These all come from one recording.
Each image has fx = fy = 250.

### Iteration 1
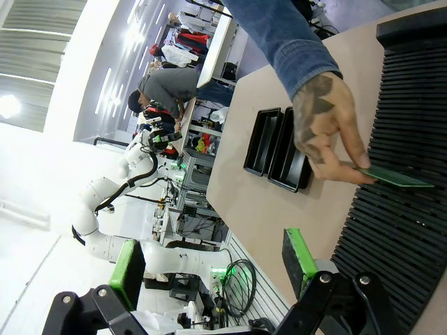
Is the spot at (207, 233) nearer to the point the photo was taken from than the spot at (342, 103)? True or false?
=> False.
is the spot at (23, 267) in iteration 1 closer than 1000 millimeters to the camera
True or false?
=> False.

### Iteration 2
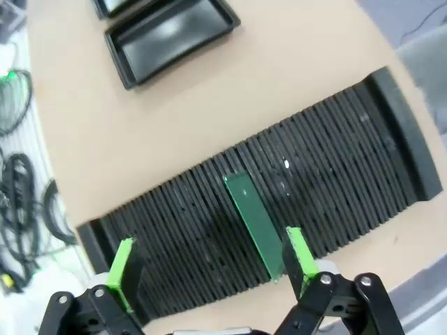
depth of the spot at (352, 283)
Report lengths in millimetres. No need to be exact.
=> Approximately 91 millimeters.
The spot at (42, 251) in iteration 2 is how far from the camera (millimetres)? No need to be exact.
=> Approximately 548 millimeters.

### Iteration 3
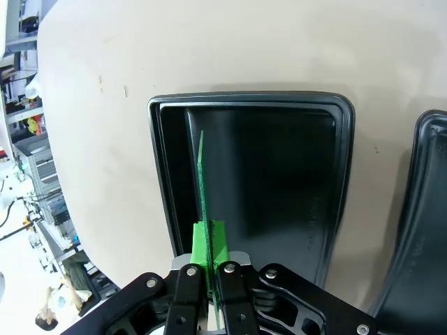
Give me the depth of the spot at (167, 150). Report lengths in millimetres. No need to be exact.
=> Approximately 187 millimeters.
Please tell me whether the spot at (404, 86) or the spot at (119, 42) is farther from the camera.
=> The spot at (119, 42).
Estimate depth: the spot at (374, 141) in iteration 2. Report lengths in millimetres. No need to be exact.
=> Approximately 278 millimeters.

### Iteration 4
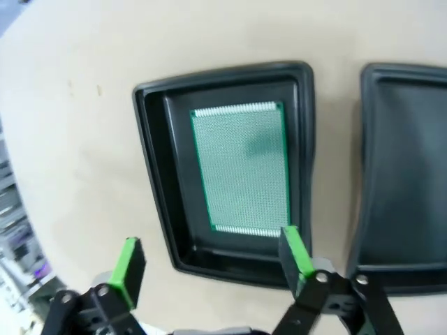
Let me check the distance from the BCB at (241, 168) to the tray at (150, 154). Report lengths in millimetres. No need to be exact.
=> Approximately 78 millimeters.
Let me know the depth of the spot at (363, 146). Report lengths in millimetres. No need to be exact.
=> Approximately 146 millimeters.

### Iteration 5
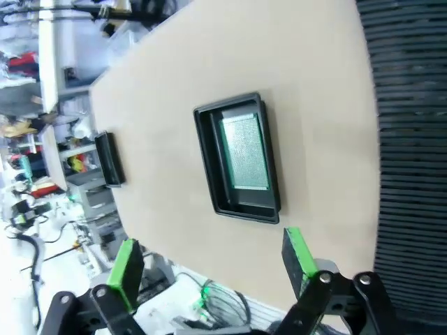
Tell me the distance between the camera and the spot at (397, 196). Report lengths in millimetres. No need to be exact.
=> Approximately 236 millimeters.
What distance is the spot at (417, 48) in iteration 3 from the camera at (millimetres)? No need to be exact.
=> Approximately 91 millimeters.

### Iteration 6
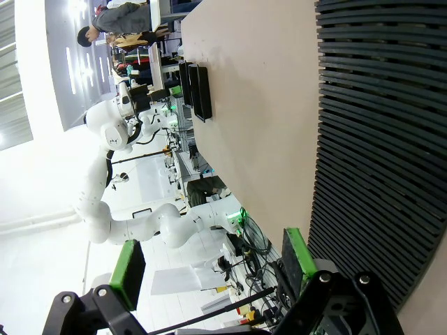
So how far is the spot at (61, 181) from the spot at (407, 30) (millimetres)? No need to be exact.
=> Approximately 4757 millimeters.
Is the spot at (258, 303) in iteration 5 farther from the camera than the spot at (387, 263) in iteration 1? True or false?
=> True.
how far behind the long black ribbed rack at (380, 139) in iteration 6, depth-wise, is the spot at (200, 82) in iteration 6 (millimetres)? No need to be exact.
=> Approximately 559 millimeters.
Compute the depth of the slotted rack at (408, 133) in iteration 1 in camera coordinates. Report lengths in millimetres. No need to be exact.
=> Approximately 274 millimeters.
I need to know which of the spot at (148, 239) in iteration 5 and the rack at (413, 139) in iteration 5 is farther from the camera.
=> The spot at (148, 239) in iteration 5.
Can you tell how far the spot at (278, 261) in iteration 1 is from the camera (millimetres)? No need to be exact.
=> Approximately 534 millimeters.
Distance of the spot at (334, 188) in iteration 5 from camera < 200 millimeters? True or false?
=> False.
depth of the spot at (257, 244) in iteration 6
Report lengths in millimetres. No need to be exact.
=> Approximately 1081 millimeters.
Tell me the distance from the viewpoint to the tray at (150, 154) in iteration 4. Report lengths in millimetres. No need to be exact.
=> Approximately 207 millimeters.
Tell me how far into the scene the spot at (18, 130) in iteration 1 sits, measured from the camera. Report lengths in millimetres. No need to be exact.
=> Approximately 3255 millimeters.
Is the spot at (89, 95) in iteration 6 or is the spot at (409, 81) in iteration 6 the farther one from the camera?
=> The spot at (89, 95) in iteration 6.
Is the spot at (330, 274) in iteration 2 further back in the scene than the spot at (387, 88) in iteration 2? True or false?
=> False.
